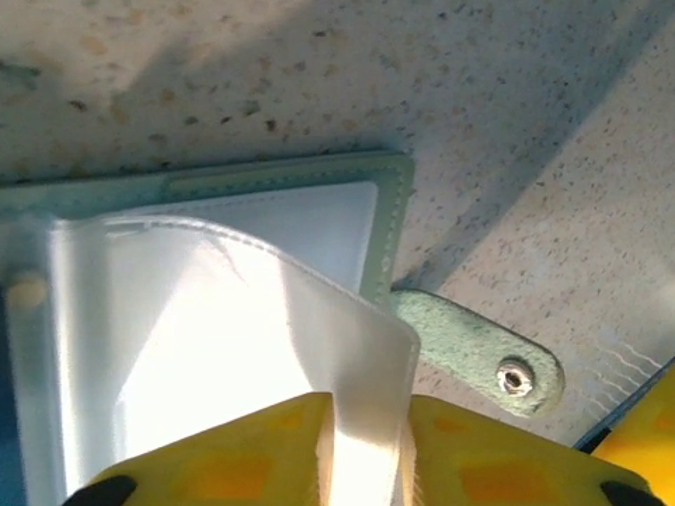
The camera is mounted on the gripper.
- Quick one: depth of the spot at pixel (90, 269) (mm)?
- Roughly 88 mm
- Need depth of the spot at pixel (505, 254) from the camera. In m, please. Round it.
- Roughly 0.19 m
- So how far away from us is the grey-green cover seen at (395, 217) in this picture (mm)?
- Roughly 132 mm
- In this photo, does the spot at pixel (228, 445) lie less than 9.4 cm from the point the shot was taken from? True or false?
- True
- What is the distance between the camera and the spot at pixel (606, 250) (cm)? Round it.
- Roughly 25 cm
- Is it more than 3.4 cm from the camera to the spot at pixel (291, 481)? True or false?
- True
